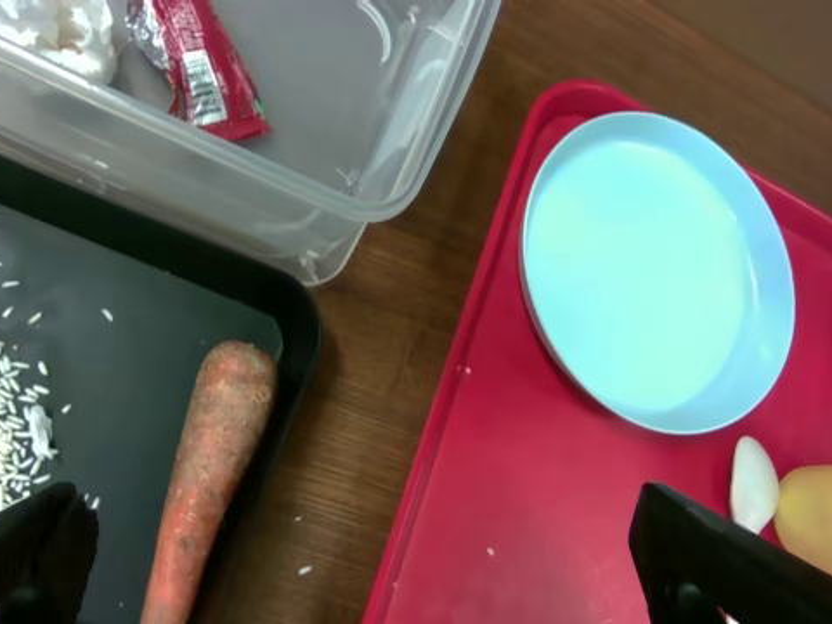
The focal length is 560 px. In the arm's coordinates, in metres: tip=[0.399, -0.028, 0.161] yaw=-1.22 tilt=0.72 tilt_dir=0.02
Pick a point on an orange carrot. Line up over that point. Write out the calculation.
Orange carrot: pixel (207, 460)
Spot straight below the gripper: (260, 466)
Offset right in the picture ≈ -0.022 m
Offset up in the picture ≈ 0.003 m
Picture right, in the arm's axes = (cos(yaw), sin(yaw)) = (cos(-1.22), sin(-1.22)) = (0.344, -0.939)
Picture up, in the arm's axes = (-sin(yaw), cos(yaw)) = (0.939, 0.344)
Move = offset right · picture right + offset up · picture up = -0.022 · (0.344, -0.939) + 0.003 · (0.939, 0.344) = (-0.005, 0.022) m
Goal = tip + move = (0.399, -0.028) + (-0.005, 0.022) = (0.394, -0.006) m
Length of the move = √((-0.005)² + 0.022²) = 0.023 m
Already lined up (within 0.02 m)? 0.023 ≥ 0.02, so no
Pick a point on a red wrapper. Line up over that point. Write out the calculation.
Red wrapper: pixel (198, 70)
Spot straight below the gripper: (260, 466)
Offset right in the picture ≈ -0.037 m
Offset up in the picture ≈ 0.183 m
Picture right, in the arm's axes = (cos(yaw), sin(yaw)) = (cos(-1.22), sin(-1.22)) = (0.344, -0.939)
Picture up, in the arm's axes = (-sin(yaw), cos(yaw)) = (0.939, 0.344)
Move = offset right · picture right + offset up · picture up = -0.037 · (0.344, -0.939) + 0.183 · (0.939, 0.344) = (0.159, 0.098) m
Goal = tip + move = (0.399, -0.028) + (0.159, 0.098) = (0.558, 0.070) m
Length of the move = √(0.159² + 0.098²) = 0.187 m
Already lined up (within 0.02 m)? 0.187 ≥ 0.02, so no
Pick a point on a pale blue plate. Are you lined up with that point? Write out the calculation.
Pale blue plate: pixel (659, 269)
Spot straight below the gripper: (260, 466)
Offset right in the picture ≈ 0.237 m
Offset up in the picture ≈ 0.112 m
Picture right, in the arm's axes = (cos(yaw), sin(yaw)) = (cos(-1.22), sin(-1.22)) = (0.344, -0.939)
Picture up, in the arm's axes = (-sin(yaw), cos(yaw)) = (0.939, 0.344)
Move = offset right · picture right + offset up · picture up = 0.237 · (0.344, -0.939) + 0.112 · (0.939, 0.344) = (0.187, -0.184) m
Goal = tip + move = (0.399, -0.028) + (0.187, -0.184) = (0.586, -0.212) m
Length of the move = √(0.187² + (-0.184)²) = 0.262 m
Lined up (within 0.02 m)? 0.262 ≥ 0.02, so no
